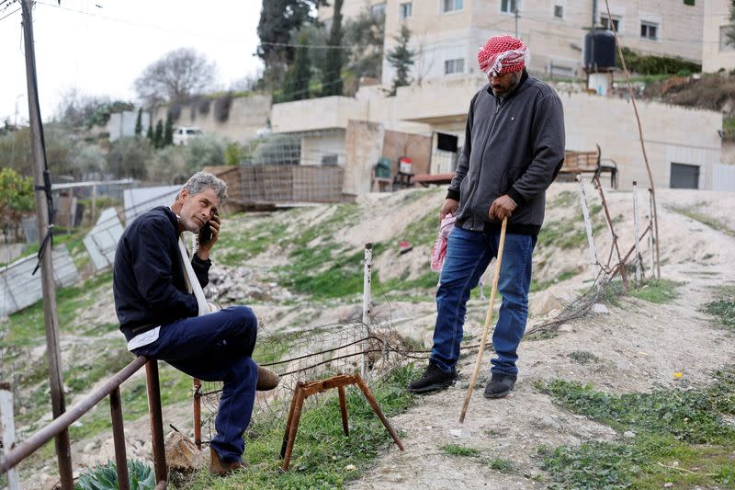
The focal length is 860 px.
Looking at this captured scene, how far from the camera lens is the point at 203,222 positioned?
455 cm

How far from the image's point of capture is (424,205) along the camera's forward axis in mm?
20594

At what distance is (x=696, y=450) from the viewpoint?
4723 mm

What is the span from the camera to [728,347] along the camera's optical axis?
7.27 meters

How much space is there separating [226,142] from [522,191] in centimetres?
4211

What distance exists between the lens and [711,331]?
7863 millimetres

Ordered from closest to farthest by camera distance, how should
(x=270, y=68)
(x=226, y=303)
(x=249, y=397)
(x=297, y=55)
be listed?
(x=249, y=397)
(x=226, y=303)
(x=297, y=55)
(x=270, y=68)

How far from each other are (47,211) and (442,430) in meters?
8.99

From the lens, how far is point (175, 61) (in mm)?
73562

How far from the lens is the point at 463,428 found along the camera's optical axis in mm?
4875

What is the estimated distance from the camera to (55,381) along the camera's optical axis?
11859 millimetres

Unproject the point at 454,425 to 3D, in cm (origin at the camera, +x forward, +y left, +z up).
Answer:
(494, -50, -103)

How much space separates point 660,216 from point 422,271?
4.63 m

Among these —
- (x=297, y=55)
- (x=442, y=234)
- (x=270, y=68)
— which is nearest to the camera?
(x=442, y=234)

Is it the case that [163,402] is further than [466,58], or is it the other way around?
[466,58]

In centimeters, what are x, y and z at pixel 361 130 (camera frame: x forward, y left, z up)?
(2928, 20, 391)

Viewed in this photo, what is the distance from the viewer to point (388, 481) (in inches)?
168

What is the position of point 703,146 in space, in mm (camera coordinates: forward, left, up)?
(30891, -12057, 3530)

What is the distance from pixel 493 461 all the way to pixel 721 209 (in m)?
14.4

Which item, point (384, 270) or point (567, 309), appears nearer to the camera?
point (567, 309)

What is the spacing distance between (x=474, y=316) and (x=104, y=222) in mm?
19553

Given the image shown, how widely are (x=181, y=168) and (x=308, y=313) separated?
33448 mm

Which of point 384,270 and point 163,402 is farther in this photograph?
point 384,270
